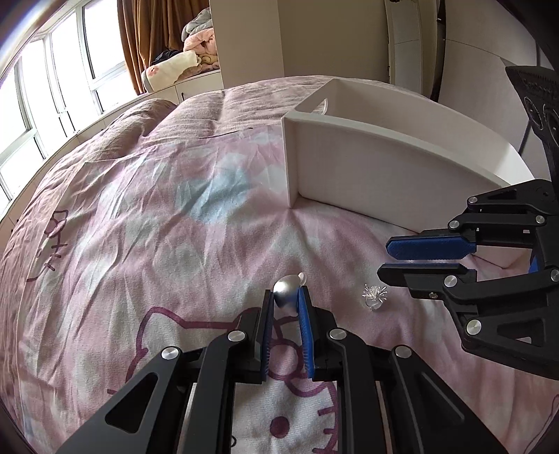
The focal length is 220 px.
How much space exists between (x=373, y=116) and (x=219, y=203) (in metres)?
0.241

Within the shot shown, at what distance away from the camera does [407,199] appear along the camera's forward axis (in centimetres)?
16.6

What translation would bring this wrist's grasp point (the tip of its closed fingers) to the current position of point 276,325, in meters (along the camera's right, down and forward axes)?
(-0.003, 0.023, 0.010)

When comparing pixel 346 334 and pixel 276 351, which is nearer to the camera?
pixel 346 334

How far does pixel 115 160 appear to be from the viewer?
27.7 cm

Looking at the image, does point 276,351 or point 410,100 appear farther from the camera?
point 410,100

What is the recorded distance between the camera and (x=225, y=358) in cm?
6.5

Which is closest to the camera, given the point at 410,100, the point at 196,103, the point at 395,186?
the point at 395,186

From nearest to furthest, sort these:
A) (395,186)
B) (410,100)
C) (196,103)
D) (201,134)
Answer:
(395,186)
(410,100)
(201,134)
(196,103)

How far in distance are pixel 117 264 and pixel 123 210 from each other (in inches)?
3.18

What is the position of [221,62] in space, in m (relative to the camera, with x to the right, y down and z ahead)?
(-0.355, -1.047, 0.891)

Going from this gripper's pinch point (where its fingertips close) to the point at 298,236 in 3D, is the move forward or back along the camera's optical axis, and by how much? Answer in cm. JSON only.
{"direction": "forward", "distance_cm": 5.7}

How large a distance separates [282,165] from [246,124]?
175 millimetres

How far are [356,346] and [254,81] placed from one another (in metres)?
1.415

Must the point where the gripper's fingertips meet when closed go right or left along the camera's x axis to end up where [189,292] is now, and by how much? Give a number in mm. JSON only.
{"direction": "left", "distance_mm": 68}

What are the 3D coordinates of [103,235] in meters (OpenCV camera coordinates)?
(-0.194, -0.006, 0.174)

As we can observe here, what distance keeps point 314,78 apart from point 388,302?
823 mm

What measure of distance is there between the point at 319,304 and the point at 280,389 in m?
0.068

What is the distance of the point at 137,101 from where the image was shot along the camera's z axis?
3.693 ft

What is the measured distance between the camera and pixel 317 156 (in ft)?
0.571

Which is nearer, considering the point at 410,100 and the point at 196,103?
the point at 410,100

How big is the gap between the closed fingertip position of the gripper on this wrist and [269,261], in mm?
43

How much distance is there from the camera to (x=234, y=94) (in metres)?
0.546

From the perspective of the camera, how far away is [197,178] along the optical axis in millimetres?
237

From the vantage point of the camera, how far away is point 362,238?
0.187 meters

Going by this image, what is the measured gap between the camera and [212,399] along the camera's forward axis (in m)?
0.047

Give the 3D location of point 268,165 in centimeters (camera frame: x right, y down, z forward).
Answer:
(-1.7, -9.2, 24.8)
